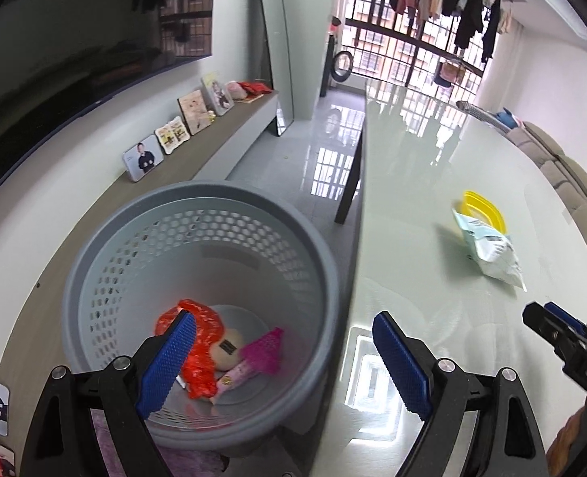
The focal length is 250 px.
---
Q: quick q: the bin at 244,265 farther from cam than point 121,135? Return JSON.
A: {"result": false}
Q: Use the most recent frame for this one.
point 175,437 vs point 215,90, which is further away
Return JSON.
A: {"result": "point 215,90"}
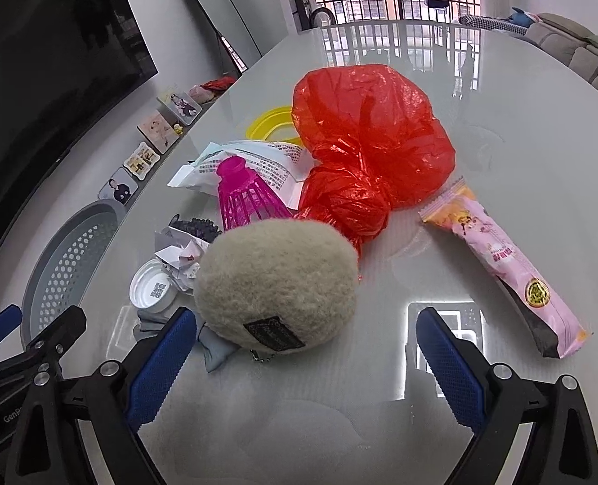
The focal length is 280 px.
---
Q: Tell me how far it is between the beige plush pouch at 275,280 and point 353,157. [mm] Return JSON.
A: {"result_mm": 85}
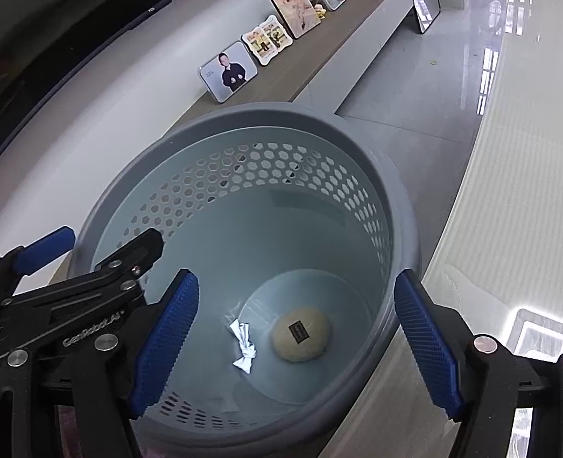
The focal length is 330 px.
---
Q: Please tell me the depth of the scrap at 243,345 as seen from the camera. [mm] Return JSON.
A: {"result_mm": 398}
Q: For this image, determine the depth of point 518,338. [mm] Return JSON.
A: {"result_mm": 102}
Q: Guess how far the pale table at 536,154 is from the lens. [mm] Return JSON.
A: {"result_mm": 139}
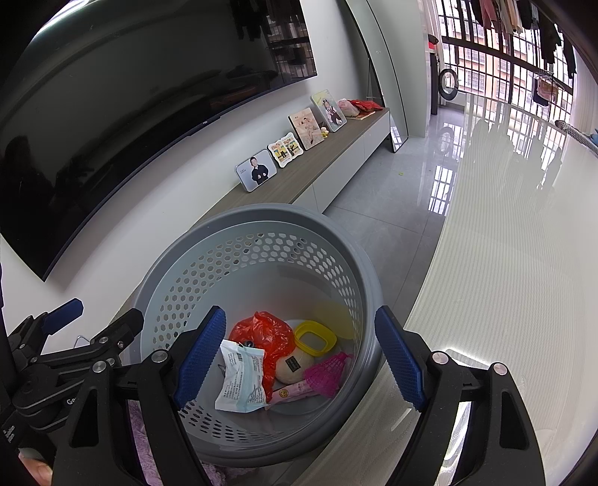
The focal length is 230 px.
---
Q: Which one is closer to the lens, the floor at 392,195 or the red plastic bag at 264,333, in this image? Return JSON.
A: {"result": "red plastic bag"}
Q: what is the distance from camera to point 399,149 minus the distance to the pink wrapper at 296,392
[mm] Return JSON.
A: {"result_mm": 1291}
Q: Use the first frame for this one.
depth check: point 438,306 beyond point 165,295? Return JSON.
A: {"result": false}
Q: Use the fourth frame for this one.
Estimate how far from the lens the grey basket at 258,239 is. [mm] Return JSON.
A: {"result_mm": 283}
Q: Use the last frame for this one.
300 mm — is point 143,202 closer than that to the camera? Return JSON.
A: {"result": false}
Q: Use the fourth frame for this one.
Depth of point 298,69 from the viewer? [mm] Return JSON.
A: {"result_mm": 808}
